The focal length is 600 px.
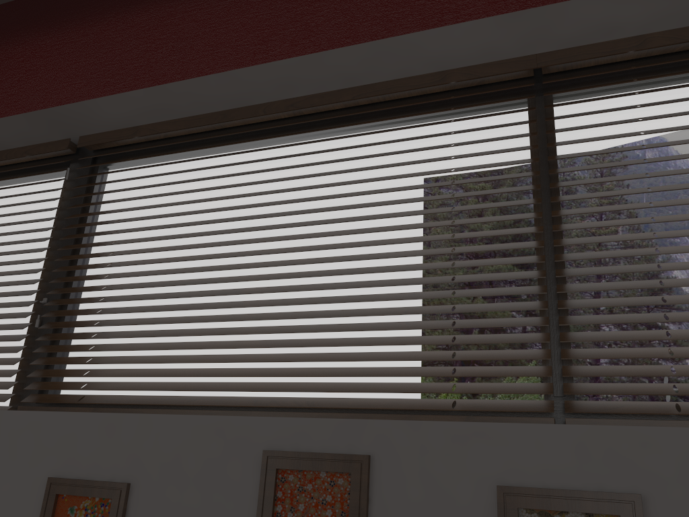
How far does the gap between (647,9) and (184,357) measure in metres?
1.37

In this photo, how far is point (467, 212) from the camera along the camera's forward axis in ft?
4.81

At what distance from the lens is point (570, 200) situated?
1.39 meters

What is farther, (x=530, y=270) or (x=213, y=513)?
(x=530, y=270)

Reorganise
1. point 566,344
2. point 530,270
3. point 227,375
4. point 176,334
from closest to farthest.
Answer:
point 566,344, point 530,270, point 227,375, point 176,334

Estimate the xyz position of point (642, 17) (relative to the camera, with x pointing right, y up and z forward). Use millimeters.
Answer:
(662, 536, 1326)

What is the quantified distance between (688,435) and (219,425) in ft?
2.57

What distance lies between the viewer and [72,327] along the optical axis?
5.56 ft

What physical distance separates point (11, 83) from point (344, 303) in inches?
52.6

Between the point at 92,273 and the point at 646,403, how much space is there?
154 cm

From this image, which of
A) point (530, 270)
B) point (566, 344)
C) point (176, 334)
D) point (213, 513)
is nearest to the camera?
point (213, 513)

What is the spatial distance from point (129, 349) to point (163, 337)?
0.10 m

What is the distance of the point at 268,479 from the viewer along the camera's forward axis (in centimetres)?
105

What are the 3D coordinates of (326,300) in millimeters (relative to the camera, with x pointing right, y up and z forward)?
(-43, -102, 1450)

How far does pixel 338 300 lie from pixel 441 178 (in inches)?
16.3

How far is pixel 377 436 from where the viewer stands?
1.02 m

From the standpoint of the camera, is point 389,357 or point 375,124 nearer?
point 389,357

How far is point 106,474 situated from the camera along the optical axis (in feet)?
3.86

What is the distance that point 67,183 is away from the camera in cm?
197

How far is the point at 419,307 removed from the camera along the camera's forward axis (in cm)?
138

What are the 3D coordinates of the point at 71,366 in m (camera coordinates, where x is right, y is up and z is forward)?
(-0.80, -0.31, 1.74)

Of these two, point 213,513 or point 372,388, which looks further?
point 372,388

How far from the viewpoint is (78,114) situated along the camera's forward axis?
183 cm
